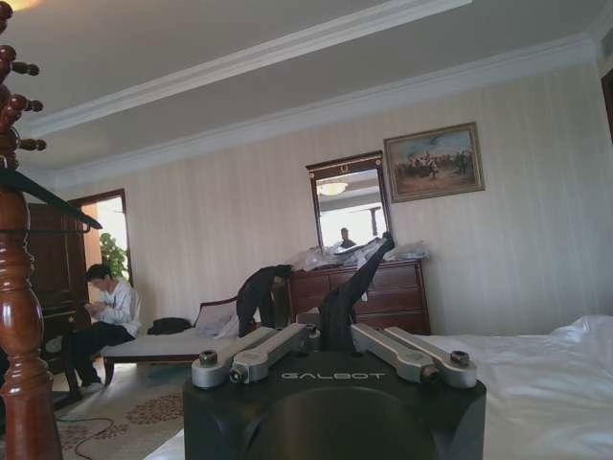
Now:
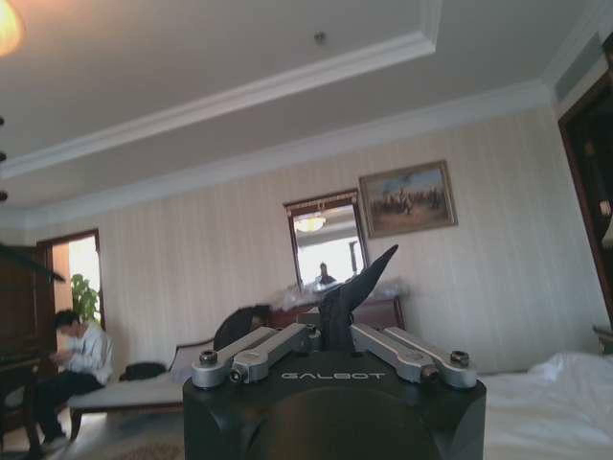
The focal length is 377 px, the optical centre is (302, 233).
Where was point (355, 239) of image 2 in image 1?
[378, 204]
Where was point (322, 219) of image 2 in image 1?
[344, 184]
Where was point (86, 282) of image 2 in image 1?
[113, 241]
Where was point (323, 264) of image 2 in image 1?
[344, 228]
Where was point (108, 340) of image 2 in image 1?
[137, 296]
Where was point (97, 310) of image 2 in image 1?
[124, 269]
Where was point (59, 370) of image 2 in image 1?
[92, 321]
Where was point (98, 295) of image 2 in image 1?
[125, 254]
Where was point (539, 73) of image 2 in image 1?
[586, 24]
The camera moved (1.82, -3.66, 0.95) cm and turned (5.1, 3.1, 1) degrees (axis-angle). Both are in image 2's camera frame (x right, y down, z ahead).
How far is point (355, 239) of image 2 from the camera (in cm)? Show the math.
In image 1: (378, 204)
Lens distortion: small
With the camera's turn undone = (378, 204) rotated by (-5.1, -3.1, -1) degrees = (357, 237)
Disparity in x = 357 - 355 = 2 px, too small to triangulate
Depth ≈ 358.3 cm
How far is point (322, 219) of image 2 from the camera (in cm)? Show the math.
In image 1: (344, 184)
Lens distortion: small
With the camera's turn undone = (344, 184) rotated by (-5.1, -3.1, -1) degrees = (323, 217)
Disparity in y = 217 - 219 = -2 px, too small to triangulate
Depth ≈ 368.8 cm
